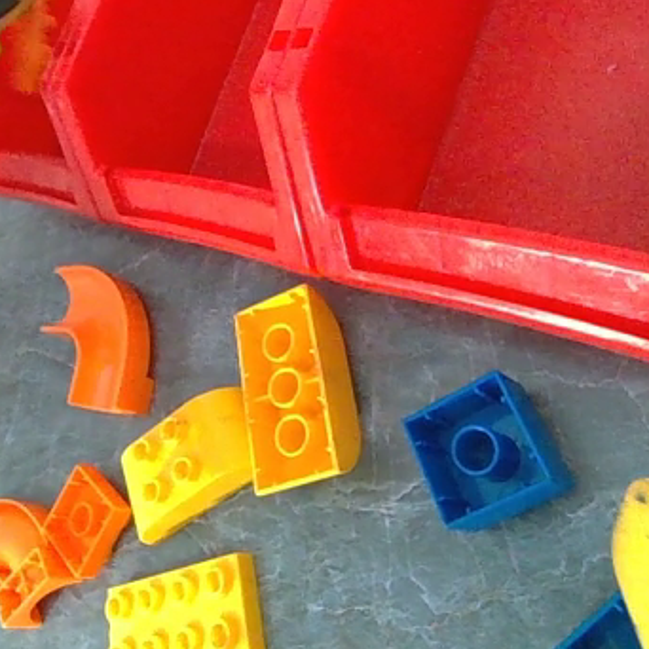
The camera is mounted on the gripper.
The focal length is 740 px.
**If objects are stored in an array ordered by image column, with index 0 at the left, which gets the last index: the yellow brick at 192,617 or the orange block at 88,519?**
the yellow brick

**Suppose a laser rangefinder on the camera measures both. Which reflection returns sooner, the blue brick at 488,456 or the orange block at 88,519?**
the blue brick

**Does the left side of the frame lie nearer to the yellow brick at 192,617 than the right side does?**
yes

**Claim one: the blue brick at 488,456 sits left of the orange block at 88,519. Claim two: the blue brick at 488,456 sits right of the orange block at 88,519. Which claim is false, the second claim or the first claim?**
the first claim

